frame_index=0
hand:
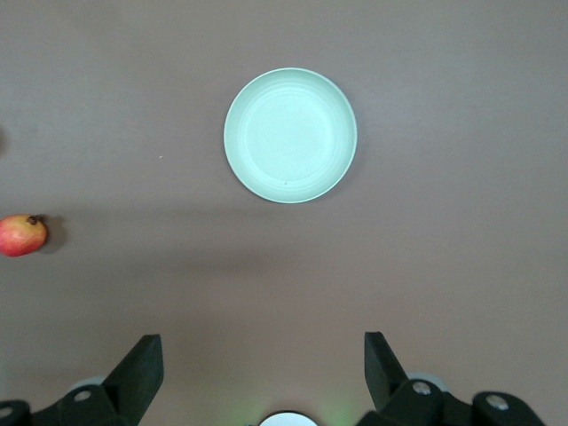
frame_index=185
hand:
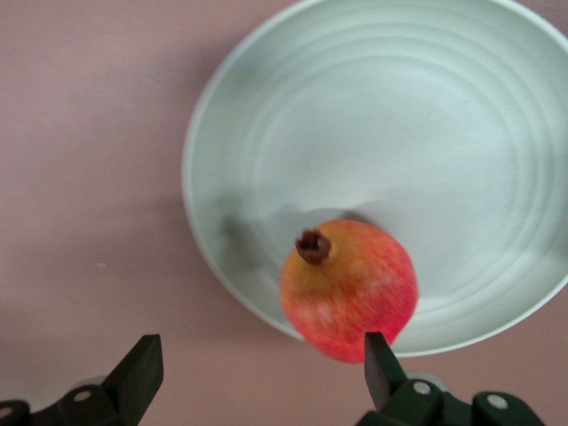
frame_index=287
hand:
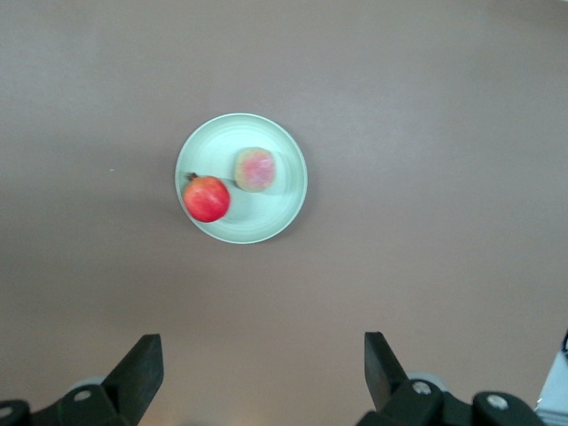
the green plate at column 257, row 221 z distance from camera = 62.6 cm
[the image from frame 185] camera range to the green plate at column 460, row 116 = 18.0 cm
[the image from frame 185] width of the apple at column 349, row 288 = 7.2 cm
